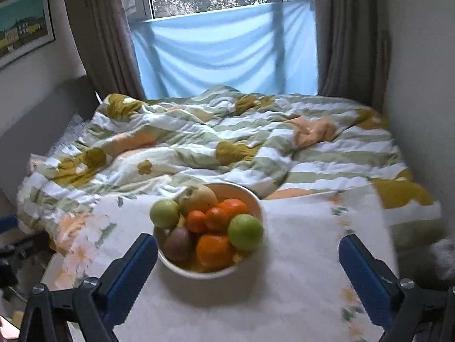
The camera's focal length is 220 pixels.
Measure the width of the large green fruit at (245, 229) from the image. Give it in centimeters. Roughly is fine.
5

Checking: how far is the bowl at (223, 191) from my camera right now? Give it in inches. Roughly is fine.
17

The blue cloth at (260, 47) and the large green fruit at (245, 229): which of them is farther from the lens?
blue cloth

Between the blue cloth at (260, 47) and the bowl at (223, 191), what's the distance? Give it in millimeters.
1245

